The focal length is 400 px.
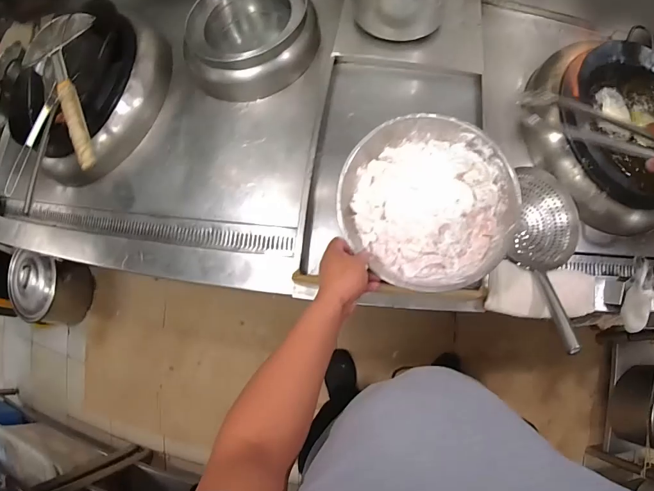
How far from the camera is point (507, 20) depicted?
937mm

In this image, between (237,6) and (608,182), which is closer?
(608,182)

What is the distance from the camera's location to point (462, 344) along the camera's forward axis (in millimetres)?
1513

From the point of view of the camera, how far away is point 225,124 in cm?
95.0

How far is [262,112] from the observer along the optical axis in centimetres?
95.3

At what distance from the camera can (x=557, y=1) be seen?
871mm

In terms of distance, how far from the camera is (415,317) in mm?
1456

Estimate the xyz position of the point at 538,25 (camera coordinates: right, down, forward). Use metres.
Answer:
(0.620, -0.673, 0.942)

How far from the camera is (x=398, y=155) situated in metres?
0.758

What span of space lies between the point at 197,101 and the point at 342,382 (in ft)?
3.602

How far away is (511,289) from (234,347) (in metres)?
1.141

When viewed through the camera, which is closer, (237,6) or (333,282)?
(333,282)

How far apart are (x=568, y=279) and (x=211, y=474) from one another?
765 mm

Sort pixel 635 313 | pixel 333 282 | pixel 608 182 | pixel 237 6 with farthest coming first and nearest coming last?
pixel 237 6 → pixel 608 182 → pixel 635 313 → pixel 333 282

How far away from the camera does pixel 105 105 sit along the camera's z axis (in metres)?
0.862

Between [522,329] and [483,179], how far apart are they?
1025 millimetres

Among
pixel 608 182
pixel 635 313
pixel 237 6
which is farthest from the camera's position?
pixel 237 6

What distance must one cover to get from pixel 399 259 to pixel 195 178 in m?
0.539

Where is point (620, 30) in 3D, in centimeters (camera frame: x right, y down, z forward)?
(89.5, -67.6, 84.7)

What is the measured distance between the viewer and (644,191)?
25.70 inches

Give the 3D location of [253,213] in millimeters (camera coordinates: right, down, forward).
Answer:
(-169, -69, 892)

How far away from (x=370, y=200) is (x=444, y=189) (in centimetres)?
14.2
